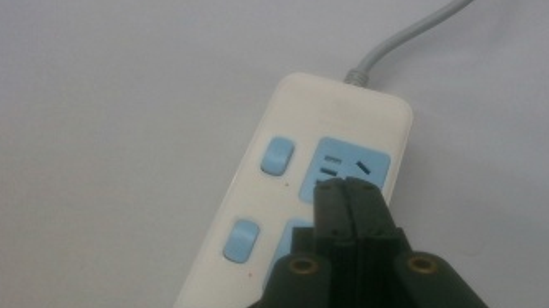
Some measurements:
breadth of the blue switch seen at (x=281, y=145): 1.2 centimetres
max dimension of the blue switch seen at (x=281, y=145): 1.8 centimetres
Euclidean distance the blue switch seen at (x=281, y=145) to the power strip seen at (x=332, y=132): 2.5 centimetres
